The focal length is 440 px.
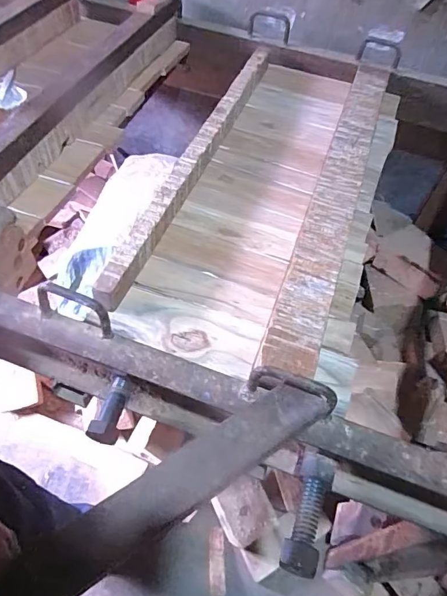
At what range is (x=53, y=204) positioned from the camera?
0.88 m

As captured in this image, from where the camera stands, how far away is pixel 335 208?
83.6 cm

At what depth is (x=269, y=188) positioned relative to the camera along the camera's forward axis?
3.137ft

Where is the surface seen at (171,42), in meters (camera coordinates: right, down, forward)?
(-0.161, -0.780, 1.341)

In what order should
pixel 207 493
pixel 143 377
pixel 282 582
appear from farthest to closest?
1. pixel 282 582
2. pixel 143 377
3. pixel 207 493

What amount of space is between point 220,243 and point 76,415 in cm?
79.5

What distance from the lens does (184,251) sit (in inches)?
32.40

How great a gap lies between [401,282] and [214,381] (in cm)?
102.2

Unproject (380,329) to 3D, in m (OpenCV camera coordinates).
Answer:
(0.522, 0.106, 1.475)

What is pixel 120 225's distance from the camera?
64.63 inches

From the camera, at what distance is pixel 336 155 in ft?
3.13

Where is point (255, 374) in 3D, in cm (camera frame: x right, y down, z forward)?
(4.1, 9.8, 56.6)

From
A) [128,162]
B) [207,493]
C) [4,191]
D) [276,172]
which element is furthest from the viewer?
[128,162]

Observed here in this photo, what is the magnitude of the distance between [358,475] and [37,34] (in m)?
1.43

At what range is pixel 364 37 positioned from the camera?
4.181 ft

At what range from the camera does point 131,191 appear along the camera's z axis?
162.4cm

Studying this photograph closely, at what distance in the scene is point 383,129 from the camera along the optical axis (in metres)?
1.14

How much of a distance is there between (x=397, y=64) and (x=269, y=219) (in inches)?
27.37

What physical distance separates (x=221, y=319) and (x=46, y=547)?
417mm

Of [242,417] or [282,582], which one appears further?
[282,582]

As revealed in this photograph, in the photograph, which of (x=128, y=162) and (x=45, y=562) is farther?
(x=128, y=162)

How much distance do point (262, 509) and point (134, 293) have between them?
67.6 centimetres

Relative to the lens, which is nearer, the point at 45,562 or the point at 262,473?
the point at 45,562
